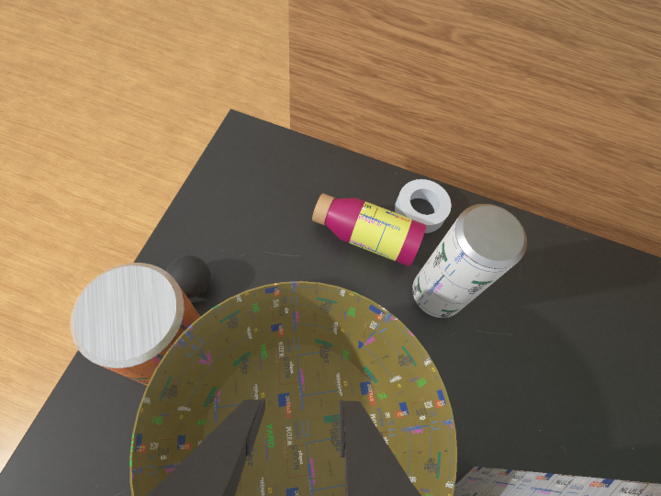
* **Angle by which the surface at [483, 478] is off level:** 90°
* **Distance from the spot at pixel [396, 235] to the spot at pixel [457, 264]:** 3.7 in
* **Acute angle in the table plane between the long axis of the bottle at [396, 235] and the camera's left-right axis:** 22°
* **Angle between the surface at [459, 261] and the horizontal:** 90°
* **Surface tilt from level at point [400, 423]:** 71°
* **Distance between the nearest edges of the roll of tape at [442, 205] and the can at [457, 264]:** 1.6 in
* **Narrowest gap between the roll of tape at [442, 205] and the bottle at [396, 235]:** 0.2 in
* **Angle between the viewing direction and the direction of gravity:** 26°
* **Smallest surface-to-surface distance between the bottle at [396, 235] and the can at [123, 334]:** 5.5 in
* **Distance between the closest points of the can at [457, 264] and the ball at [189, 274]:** 7.7 in
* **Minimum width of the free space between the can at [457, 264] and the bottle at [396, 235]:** 0.4 in
